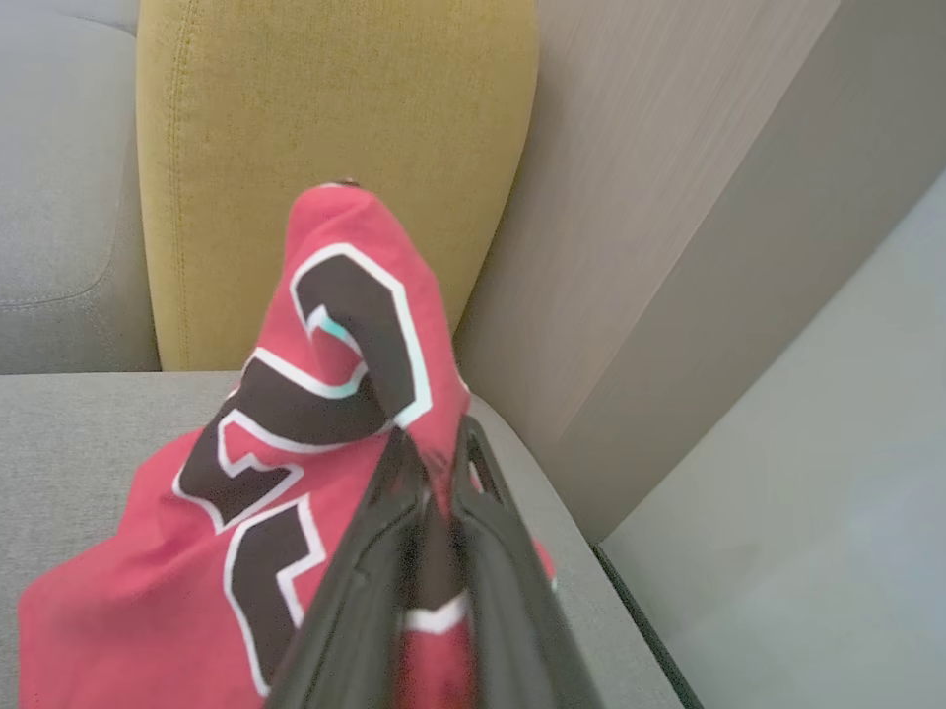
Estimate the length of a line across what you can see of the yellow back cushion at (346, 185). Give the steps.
Physical size ≈ 30.1 cm
Edges: (140, 185), (512, 185)
Apparent size = 512 - 140 = 372 px
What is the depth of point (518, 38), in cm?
35.7
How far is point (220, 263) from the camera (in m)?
0.395
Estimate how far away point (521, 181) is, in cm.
47.2
